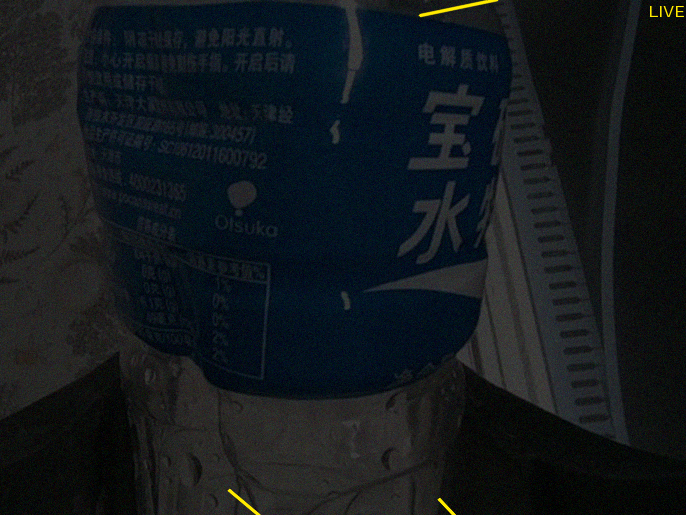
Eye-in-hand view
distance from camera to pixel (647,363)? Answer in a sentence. The depth is 40.0 centimeters.
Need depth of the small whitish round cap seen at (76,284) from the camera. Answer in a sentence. The small whitish round cap seen at (76,284) sits about 40.6 centimeters away.
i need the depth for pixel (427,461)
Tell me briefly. Roughly 8.3 centimeters.
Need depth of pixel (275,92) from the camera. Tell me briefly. Around 6.2 centimeters.
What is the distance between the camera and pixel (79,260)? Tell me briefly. 41.2 centimeters.
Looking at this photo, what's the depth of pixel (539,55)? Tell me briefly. 47.3 centimeters from the camera.
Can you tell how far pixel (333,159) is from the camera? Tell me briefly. Roughly 6.4 centimeters.
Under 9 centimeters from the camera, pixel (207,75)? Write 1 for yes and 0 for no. 1
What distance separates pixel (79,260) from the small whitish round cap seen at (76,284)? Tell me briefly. About 1.8 centimeters apart.
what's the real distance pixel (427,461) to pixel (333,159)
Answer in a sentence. They're about 4.5 centimeters apart.
